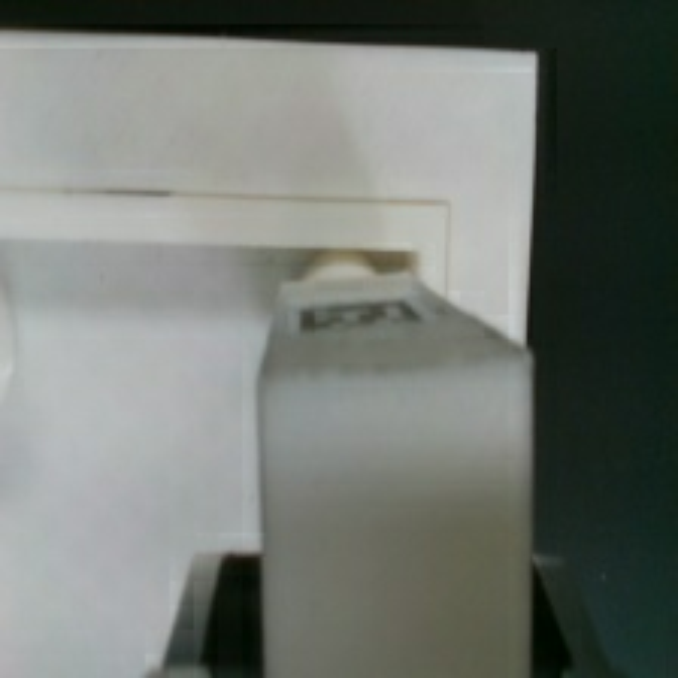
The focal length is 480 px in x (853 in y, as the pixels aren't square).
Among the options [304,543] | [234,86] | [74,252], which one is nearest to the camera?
[304,543]

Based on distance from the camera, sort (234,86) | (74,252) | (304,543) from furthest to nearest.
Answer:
(74,252)
(234,86)
(304,543)

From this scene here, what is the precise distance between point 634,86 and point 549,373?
5.5 centimetres

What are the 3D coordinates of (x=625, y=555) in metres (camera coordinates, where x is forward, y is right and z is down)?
(0.164, 0.096, 0.043)

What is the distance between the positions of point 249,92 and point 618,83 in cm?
11.1

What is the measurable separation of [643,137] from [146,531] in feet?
0.561

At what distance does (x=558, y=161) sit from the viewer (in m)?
0.148

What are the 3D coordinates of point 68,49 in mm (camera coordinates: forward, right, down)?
(114, -65, -38)

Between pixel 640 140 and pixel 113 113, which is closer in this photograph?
pixel 113 113

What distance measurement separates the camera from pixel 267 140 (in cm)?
11.7

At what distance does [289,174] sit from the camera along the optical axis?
4.66 inches

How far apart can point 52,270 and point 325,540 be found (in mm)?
121

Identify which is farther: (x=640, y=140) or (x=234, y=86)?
(x=640, y=140)

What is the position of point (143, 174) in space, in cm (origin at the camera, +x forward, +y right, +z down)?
(11.7, -4.9, -2.2)

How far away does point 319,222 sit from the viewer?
120 millimetres

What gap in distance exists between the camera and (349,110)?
117mm

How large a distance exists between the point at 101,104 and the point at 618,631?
0.186 m

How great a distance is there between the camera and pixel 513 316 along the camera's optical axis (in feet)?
0.406

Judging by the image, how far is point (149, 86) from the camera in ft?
0.377

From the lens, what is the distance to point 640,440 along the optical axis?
0.160 metres

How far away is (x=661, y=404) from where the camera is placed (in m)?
0.158

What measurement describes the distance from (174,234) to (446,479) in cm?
8.3

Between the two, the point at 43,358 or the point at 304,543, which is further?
the point at 43,358
